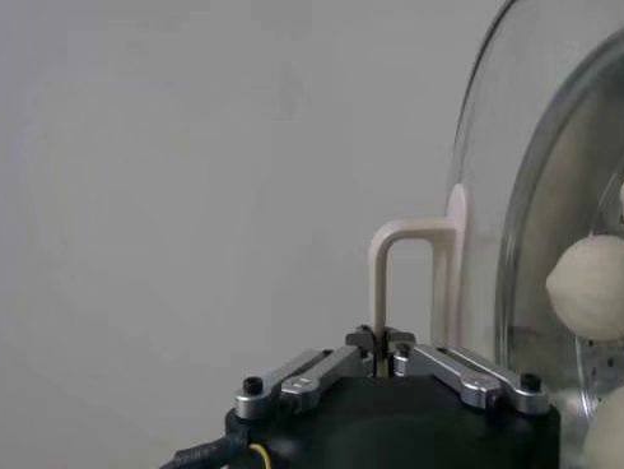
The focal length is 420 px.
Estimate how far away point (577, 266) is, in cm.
30.0
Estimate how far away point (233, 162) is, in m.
0.56
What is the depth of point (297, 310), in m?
0.59
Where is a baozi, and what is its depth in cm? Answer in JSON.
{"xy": [596, 287], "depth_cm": 28.6}
